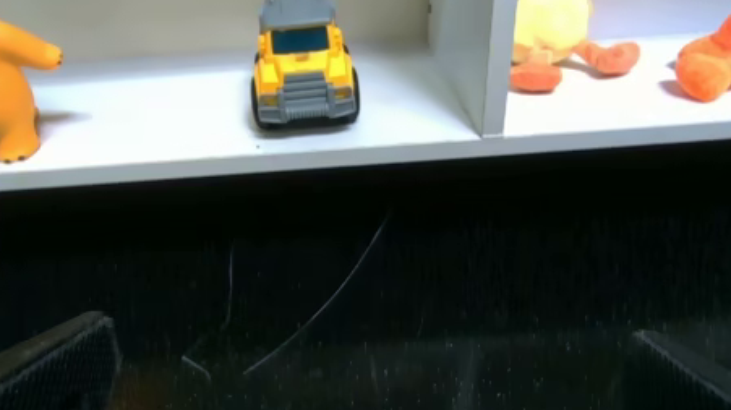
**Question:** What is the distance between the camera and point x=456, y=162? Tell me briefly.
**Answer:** Point x=456, y=162 lies at roughly 42.5 centimetres from the camera.

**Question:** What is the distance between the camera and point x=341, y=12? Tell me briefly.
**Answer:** Point x=341, y=12 lies at roughly 43.9 centimetres from the camera.

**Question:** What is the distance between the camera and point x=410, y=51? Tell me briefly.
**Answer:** Point x=410, y=51 lies at roughly 42.8 centimetres from the camera.

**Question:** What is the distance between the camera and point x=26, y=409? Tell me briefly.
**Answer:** Point x=26, y=409 lies at roughly 7.3 centimetres from the camera.

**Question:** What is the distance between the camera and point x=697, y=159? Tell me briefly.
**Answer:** Point x=697, y=159 lies at roughly 45.5 centimetres from the camera.

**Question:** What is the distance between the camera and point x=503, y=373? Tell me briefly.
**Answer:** Point x=503, y=373 lies at roughly 28.2 centimetres from the camera.

